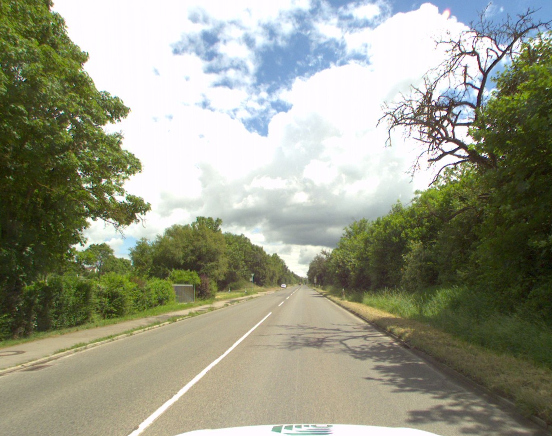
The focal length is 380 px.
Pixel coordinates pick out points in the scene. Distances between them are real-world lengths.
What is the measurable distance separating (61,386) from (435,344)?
7252mm

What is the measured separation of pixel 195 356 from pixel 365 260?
30.2 metres

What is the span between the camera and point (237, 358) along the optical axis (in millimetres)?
7471

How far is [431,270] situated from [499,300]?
466 inches

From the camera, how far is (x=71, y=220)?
45.7 ft

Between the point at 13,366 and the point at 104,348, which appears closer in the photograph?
the point at 13,366

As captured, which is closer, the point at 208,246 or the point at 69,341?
the point at 69,341

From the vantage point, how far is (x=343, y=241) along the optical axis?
52.0 meters

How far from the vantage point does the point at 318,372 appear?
19.9 ft

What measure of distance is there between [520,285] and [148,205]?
1474 cm

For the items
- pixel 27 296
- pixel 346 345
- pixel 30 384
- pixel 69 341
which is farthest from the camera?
pixel 27 296

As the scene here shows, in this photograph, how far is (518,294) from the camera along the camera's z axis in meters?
10.5

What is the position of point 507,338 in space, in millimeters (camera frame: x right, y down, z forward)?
(5027, 2548, 7611)

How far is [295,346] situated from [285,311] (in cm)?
1176

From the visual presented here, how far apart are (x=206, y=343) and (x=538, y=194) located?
8882 millimetres

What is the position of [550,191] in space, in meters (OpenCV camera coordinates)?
(5.99, -0.57, 8.07)

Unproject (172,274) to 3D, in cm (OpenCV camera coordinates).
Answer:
(-963, 539, 3568)

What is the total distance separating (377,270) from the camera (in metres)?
32.1

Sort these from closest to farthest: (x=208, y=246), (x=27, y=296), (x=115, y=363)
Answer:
(x=115, y=363) < (x=27, y=296) < (x=208, y=246)

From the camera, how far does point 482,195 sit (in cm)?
1081

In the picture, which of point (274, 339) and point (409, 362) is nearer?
point (409, 362)

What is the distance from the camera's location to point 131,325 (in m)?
15.9

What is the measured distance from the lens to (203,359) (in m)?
7.59
